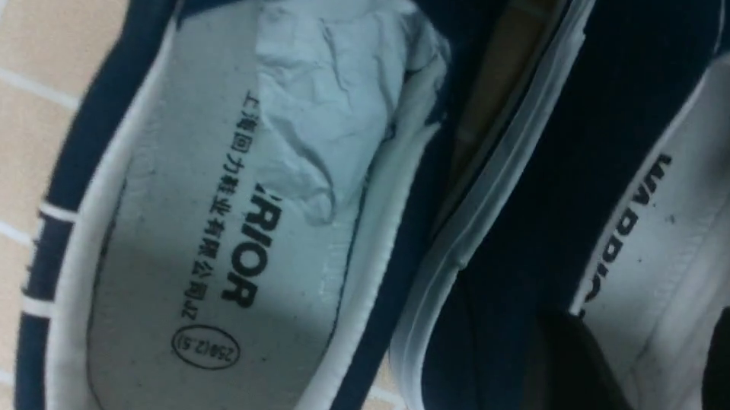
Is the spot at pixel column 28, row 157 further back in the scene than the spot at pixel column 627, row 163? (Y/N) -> Y
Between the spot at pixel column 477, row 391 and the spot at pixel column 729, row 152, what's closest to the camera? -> the spot at pixel column 477, row 391
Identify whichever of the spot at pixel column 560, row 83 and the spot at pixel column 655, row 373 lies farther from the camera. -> the spot at pixel column 655, row 373
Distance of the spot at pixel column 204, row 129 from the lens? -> 16.5 cm
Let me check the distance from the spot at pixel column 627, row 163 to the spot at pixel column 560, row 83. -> 3.0 cm
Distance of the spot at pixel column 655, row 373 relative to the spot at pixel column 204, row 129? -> 12.5 cm
